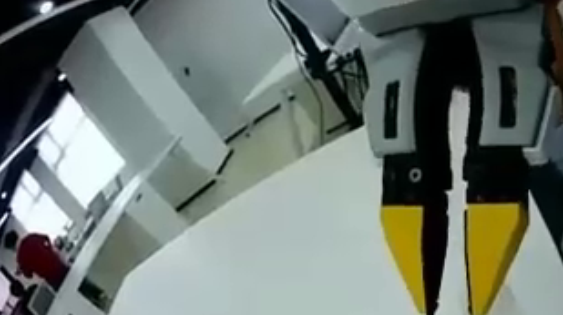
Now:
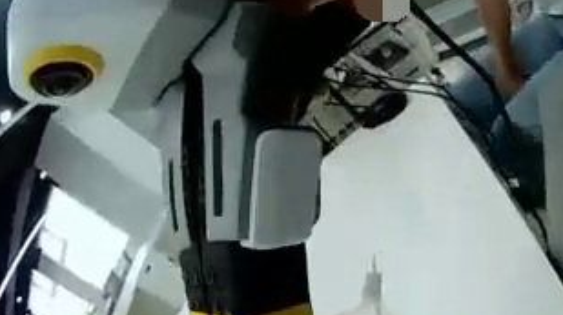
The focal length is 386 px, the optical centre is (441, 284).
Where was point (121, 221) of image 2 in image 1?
[122, 144]
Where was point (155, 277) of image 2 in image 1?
[143, 208]
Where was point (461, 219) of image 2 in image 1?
hidden
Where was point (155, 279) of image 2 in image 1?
[143, 210]
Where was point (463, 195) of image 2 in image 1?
hidden
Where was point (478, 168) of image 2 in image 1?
hidden
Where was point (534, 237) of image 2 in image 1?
[555, 245]
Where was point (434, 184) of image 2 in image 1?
hidden
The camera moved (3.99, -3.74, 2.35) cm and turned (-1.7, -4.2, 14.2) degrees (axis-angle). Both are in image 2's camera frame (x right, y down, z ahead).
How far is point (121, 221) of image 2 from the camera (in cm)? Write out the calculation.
In image 1: (122, 144)
Lens distortion: too large to triangulate
Estimated depth ≈ 309.6 cm
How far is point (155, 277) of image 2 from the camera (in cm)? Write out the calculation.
In image 1: (143, 208)
Lens distortion: too large to triangulate
Estimated depth ≈ 238.9 cm
